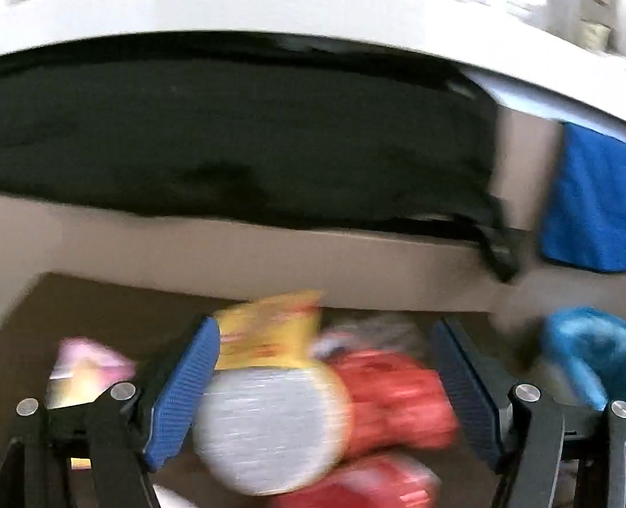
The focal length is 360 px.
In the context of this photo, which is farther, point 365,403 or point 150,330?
point 150,330

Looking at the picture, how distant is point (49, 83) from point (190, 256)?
0.815ft

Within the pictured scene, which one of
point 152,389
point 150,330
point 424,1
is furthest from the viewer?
point 150,330

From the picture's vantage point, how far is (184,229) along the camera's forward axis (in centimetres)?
35.8

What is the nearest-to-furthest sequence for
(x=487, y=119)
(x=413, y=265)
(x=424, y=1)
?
(x=424, y=1), (x=487, y=119), (x=413, y=265)

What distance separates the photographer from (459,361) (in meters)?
0.085

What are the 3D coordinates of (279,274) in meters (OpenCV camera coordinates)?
(-0.036, 0.022, 0.384)

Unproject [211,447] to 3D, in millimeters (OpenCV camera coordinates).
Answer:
(-71, 137, 217)

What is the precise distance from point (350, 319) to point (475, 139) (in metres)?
0.229

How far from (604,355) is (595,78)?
0.396m

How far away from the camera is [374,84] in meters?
0.280

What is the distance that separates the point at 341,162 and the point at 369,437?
0.740 ft

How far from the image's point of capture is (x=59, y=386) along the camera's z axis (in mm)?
213

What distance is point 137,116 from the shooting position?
0.280 metres

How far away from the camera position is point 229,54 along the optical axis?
267 mm

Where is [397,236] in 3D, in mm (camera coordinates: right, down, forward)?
(88, -18, 366)

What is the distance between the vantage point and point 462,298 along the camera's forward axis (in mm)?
403

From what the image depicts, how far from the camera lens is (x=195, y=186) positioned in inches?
12.28

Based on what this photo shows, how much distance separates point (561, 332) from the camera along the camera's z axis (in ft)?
1.177

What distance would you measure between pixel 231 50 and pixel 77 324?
31.9 cm

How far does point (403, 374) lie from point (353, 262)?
0.152 m

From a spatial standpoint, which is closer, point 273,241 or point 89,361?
point 89,361

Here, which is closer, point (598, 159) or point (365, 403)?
point (365, 403)
